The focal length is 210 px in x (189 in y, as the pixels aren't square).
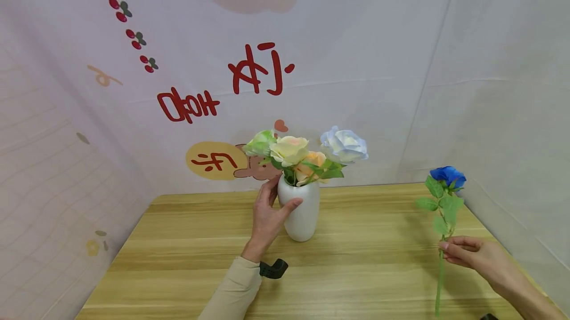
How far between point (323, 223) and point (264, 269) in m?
0.261

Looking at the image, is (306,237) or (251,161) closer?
(306,237)

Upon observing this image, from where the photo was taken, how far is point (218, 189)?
28.25 inches

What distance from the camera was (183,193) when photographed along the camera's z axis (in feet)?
2.319

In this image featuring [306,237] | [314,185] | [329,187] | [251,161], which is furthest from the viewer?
[329,187]

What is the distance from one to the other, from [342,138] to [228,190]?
1.707ft

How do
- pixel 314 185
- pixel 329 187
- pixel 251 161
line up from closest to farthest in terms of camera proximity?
pixel 314 185 < pixel 251 161 < pixel 329 187

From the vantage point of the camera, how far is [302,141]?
388 mm

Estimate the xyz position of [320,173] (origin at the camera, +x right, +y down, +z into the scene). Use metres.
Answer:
(0.065, 0.030, 0.397)

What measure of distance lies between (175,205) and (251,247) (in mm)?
417

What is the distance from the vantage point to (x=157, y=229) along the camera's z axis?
620mm

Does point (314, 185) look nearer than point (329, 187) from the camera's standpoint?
Yes

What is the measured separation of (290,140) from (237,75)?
215 mm

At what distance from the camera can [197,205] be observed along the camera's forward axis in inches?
26.96

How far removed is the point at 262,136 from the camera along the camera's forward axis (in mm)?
404

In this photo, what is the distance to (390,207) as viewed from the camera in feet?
2.115

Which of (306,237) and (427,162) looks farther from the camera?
(427,162)

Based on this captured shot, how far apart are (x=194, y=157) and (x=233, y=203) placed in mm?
210

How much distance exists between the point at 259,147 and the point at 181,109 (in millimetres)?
253

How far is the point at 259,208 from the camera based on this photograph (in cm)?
41.0

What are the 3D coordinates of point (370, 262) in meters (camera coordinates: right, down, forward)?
(0.205, 0.281, 0.507)

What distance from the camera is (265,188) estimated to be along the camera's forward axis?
0.430 meters

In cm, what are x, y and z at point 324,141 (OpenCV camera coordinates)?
(6.1, -3.2, 33.1)
